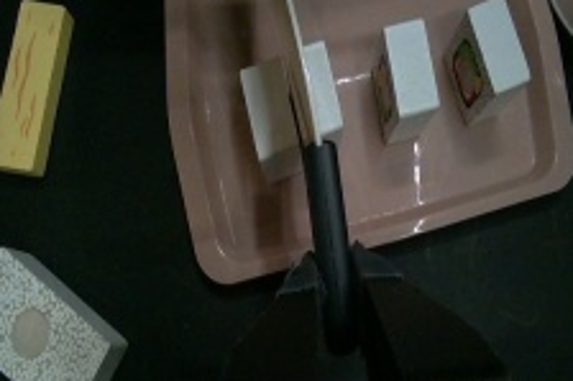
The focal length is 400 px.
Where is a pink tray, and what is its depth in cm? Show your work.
Location: (384, 226)
Edge pixels: (170, 110), (553, 31)
Apparent size = √((553 - 170)² + (110 - 31)²) = 391 px
Actual size ≈ 22.9 cm
Depth = focal length × actual size / apparent size = 400 × 22.9 / 391 = 23.4 cm
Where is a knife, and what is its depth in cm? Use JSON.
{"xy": [321, 182], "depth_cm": 12.4}
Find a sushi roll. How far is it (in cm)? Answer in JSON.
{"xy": [269, 116], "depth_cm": 19.8}
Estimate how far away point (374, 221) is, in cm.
22.9
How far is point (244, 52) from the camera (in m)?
0.243
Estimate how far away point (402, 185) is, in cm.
23.4
